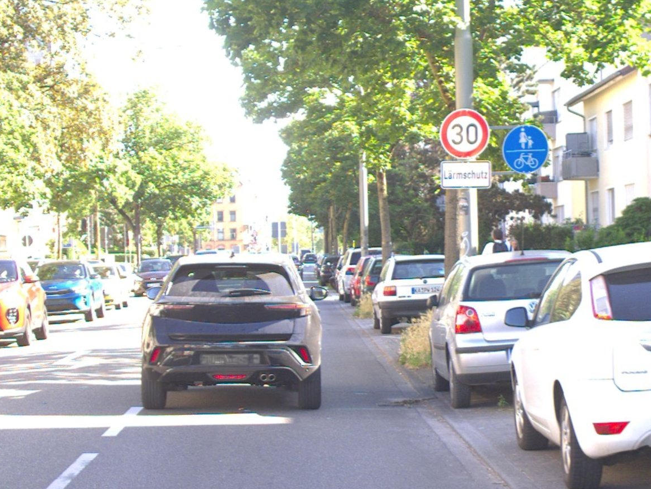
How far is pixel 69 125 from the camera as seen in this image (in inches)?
2285

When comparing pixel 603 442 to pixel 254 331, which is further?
pixel 254 331

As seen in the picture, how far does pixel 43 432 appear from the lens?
1650cm

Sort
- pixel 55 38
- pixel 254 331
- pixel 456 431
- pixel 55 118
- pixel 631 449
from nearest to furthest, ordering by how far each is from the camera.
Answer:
1. pixel 631 449
2. pixel 456 431
3. pixel 254 331
4. pixel 55 118
5. pixel 55 38

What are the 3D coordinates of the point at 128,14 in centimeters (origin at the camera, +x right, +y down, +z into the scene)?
(-602, -696, 5897)

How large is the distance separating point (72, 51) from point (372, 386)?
141 feet

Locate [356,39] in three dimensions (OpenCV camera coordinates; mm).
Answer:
(396, -2618, 24764)

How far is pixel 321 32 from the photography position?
24.6 metres

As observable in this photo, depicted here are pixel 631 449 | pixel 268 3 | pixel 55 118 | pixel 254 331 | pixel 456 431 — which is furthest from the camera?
pixel 55 118

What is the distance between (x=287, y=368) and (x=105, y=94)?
43.2 meters

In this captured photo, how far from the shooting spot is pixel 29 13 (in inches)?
2249

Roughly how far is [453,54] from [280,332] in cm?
1077

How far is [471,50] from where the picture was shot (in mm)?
25476

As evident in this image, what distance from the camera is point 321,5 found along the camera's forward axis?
2252cm

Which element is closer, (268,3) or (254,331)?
(254,331)

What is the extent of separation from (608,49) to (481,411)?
26.4 feet

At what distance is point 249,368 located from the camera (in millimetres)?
17902

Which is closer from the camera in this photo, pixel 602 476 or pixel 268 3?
pixel 602 476

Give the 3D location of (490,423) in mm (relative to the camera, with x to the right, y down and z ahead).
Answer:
(1449, 1560, 16857)

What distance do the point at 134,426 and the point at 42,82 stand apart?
43504 mm

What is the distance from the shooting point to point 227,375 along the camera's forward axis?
1799 centimetres

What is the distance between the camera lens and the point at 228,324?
18.0m

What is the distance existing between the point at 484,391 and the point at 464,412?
0.40 meters
